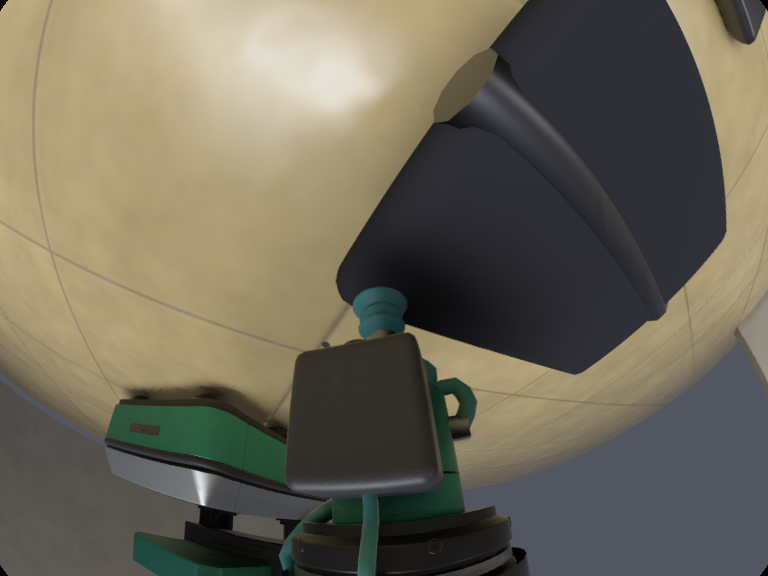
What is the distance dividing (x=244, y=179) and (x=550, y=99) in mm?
246

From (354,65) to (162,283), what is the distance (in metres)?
0.344

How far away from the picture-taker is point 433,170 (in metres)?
0.090

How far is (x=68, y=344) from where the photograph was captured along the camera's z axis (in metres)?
0.393

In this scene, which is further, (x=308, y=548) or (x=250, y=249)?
(x=250, y=249)

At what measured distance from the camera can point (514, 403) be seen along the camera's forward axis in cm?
67.6

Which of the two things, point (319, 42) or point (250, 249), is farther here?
point (250, 249)

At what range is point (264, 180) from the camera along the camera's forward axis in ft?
0.762

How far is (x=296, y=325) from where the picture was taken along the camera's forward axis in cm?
37.5

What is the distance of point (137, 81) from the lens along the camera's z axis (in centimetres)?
13.7

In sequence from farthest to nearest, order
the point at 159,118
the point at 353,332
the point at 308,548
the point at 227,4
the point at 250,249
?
1. the point at 353,332
2. the point at 250,249
3. the point at 159,118
4. the point at 227,4
5. the point at 308,548

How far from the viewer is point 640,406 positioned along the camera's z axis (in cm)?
139.2

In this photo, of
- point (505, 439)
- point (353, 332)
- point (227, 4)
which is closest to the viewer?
point (227, 4)

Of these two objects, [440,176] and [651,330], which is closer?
[440,176]

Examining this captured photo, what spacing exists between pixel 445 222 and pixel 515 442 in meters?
1.356

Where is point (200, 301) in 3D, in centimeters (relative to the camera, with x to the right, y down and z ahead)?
(-24.7, 1.8, 33.0)

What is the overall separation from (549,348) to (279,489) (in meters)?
0.650

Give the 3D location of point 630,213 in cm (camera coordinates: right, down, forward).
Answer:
(12.1, -3.6, 10.0)

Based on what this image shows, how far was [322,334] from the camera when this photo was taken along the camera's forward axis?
15.42 inches

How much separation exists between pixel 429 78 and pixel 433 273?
0.567 ft

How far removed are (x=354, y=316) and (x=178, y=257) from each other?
9.35 inches

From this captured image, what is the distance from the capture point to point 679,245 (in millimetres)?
115

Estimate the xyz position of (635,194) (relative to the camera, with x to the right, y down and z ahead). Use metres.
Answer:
(0.118, -0.044, 0.092)
